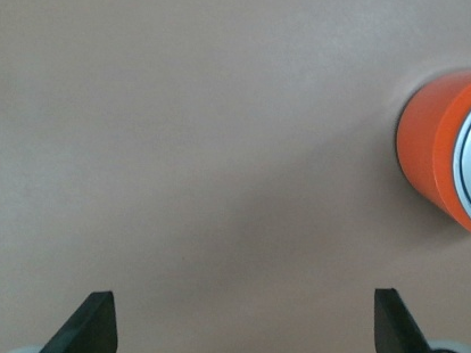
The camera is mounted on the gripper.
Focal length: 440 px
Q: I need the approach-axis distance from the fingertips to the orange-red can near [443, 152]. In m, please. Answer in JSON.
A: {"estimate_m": 0.253}
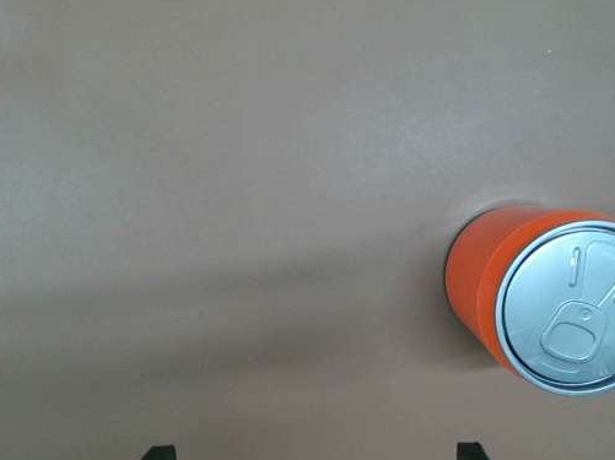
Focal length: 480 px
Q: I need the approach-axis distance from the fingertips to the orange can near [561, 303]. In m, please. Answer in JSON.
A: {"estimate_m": 0.268}
